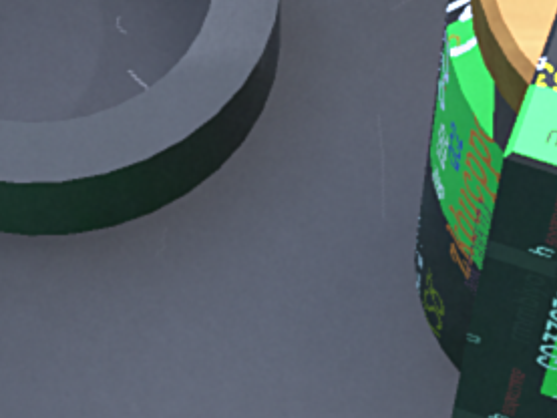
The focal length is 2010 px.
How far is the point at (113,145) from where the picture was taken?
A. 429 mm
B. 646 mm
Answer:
A
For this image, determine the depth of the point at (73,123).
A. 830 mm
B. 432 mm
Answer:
B
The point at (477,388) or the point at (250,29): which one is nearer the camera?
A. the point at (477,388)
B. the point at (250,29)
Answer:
A
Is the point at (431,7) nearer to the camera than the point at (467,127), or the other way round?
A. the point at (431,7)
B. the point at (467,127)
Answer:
B
